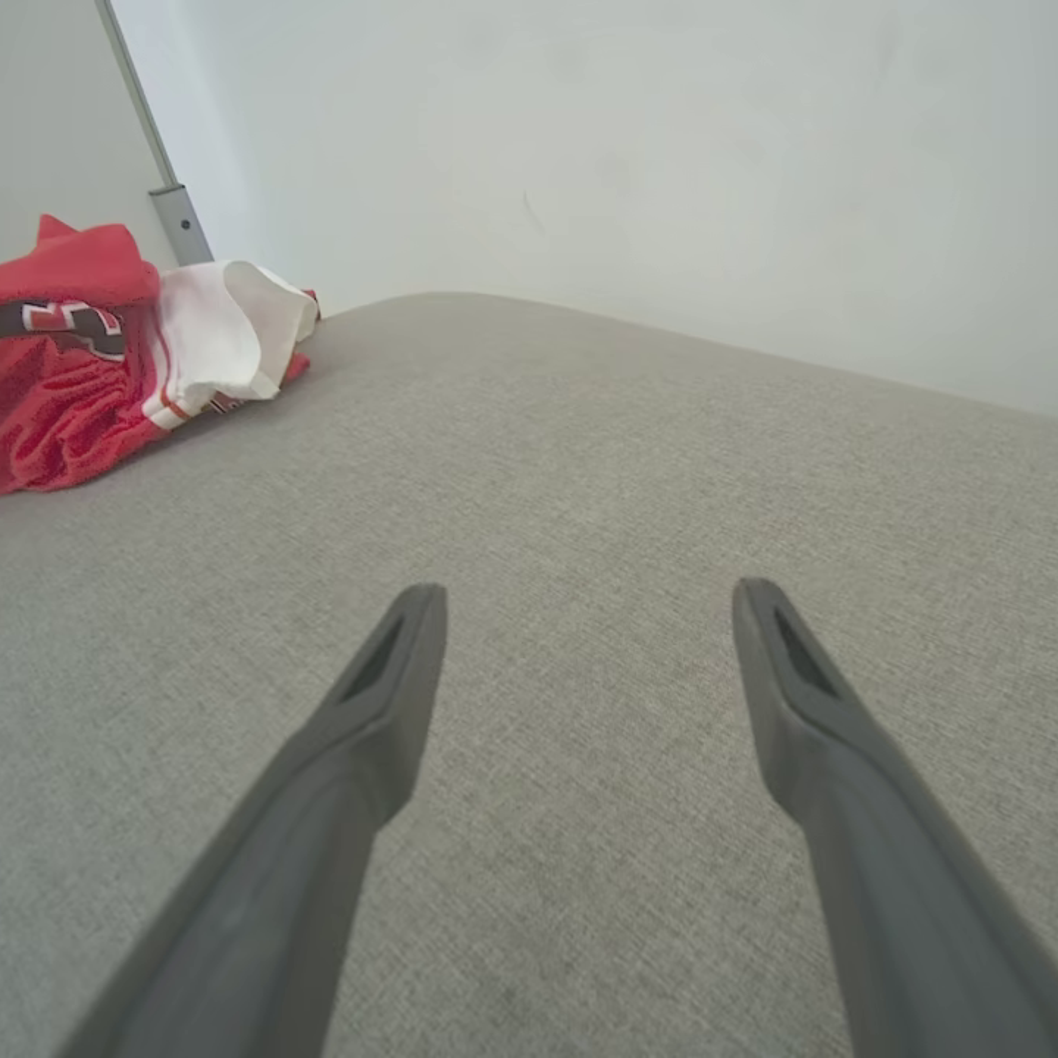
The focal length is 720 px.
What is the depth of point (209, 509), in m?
0.303
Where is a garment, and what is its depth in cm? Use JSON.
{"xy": [28, 382], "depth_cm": 33.4}
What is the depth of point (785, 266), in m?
0.533
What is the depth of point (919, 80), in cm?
41.9
